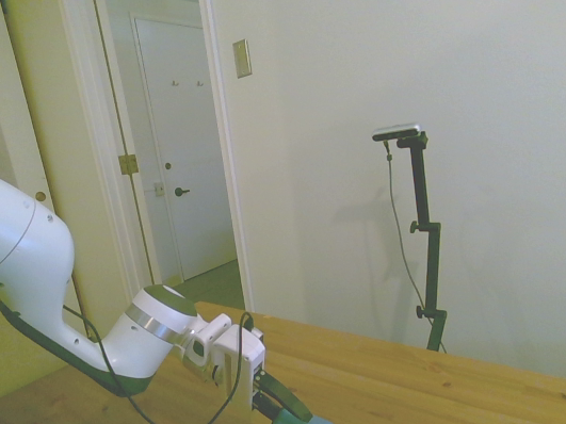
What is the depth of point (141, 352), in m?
0.623
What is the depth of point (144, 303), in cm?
63.7
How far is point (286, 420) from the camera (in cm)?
65.8
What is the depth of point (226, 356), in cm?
65.4
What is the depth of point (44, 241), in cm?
47.9
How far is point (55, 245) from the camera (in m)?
0.492
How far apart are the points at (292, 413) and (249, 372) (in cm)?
10.7
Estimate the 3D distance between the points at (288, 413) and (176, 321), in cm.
23.0
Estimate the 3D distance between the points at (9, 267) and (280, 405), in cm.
43.9
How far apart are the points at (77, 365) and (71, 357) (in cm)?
1.8
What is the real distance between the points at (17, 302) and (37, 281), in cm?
3.7
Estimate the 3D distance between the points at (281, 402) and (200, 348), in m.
0.148
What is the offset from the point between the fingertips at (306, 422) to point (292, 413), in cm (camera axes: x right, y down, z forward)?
-1.9, 0.0, 3.3
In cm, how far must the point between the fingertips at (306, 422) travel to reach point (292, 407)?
4.1
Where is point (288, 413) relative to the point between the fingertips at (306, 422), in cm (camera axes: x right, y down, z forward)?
-2.5, 0.0, 3.3
